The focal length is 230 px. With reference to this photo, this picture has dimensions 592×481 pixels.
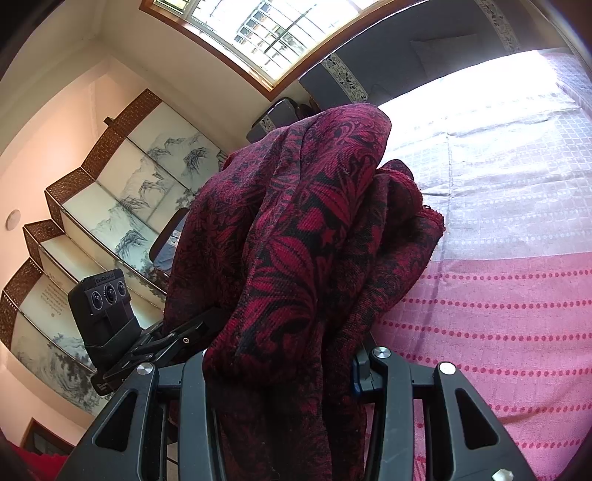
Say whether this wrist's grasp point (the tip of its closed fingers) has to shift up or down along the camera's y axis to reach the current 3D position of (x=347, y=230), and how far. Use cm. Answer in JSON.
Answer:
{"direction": "up", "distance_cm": 4.4}

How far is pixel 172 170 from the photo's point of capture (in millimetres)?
1792

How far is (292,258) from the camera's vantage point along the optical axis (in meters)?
0.072

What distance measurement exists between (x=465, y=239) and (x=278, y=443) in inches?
7.36

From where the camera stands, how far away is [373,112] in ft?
0.315

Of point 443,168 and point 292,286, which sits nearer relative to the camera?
point 292,286

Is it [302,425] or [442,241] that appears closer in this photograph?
[302,425]

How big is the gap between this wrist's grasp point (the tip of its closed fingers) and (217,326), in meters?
0.054

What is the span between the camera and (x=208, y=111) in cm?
171.3

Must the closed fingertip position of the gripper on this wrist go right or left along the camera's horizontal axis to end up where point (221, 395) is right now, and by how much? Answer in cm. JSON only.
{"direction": "left", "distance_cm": 2.8}

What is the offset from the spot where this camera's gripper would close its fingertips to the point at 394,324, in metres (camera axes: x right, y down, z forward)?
(0.075, 0.021, 0.026)

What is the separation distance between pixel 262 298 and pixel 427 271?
148 mm

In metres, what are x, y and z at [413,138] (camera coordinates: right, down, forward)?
(0.181, -0.170, 0.280)

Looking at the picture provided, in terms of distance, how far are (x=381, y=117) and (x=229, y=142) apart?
2.203m

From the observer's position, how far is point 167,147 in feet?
5.669

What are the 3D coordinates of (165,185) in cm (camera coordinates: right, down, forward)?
(-119.4, -59.4, 178.7)

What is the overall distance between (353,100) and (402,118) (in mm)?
1011

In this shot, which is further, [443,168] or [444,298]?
[443,168]

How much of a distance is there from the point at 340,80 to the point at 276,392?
1.463 meters

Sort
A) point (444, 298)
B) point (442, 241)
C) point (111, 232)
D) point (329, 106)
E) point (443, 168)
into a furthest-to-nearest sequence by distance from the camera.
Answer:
point (111, 232)
point (329, 106)
point (443, 168)
point (442, 241)
point (444, 298)

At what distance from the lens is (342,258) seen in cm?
8.7

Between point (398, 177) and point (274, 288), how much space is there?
81 mm

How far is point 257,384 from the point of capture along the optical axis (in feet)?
0.228

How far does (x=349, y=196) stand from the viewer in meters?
0.081

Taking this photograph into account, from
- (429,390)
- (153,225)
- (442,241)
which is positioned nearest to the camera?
(429,390)

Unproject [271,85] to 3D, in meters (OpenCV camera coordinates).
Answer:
(-0.193, -1.333, 1.482)

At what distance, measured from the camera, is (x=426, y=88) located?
0.351 m
